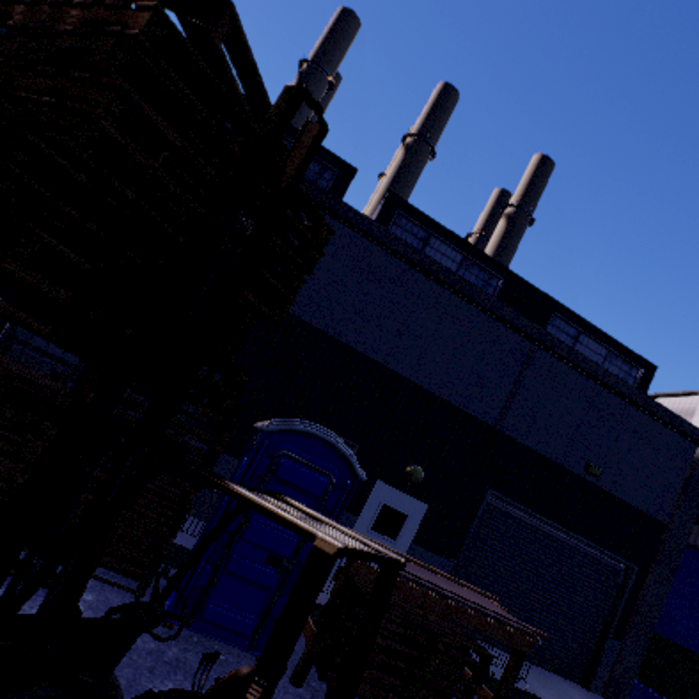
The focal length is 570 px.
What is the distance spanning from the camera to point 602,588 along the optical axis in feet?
47.3

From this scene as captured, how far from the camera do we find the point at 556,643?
13.9 metres

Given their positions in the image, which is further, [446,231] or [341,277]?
[446,231]

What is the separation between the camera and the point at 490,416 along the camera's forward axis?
14062 mm

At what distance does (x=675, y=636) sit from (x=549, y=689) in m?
4.83

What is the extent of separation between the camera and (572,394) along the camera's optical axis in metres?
14.6

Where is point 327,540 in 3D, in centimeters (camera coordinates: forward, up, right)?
(226, -78, -8)

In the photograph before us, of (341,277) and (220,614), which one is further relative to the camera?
(341,277)

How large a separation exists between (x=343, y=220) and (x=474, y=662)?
608 centimetres

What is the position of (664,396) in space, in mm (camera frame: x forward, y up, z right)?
(19021, -1686, 11200)

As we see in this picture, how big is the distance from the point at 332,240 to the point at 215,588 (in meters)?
8.81

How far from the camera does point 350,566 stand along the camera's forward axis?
22.8 feet

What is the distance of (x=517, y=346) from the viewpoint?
14.5 m

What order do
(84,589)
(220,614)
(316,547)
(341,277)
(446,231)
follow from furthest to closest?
1. (446,231)
2. (341,277)
3. (220,614)
4. (84,589)
5. (316,547)

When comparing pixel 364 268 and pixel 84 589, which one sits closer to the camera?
pixel 84 589

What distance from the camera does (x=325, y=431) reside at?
7.48m

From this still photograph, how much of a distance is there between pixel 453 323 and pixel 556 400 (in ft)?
11.5

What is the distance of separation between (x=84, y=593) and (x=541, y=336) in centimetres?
664

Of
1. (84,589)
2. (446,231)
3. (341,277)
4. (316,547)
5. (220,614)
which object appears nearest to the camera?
(316,547)

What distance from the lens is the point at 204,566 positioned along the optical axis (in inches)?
276

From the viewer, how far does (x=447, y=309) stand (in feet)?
46.5

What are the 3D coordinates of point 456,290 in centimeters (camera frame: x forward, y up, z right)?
(766, 77, 148)

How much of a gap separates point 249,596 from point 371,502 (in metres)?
6.46
